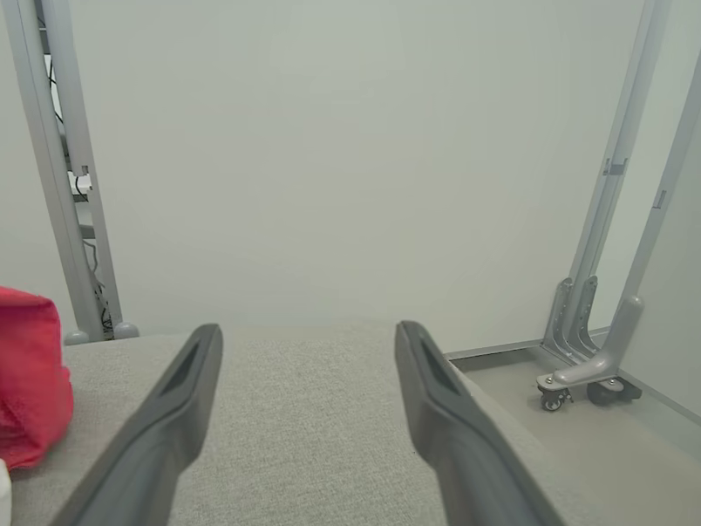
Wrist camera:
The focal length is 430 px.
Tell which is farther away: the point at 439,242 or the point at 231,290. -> the point at 439,242
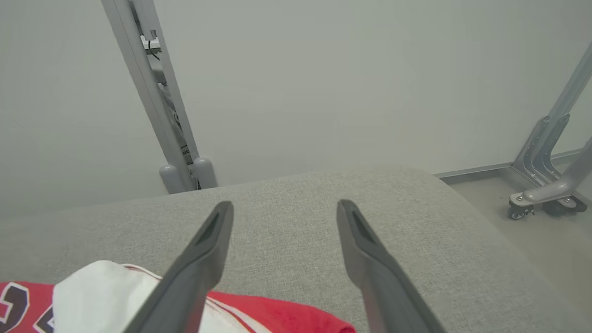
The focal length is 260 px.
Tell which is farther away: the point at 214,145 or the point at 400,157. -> the point at 400,157
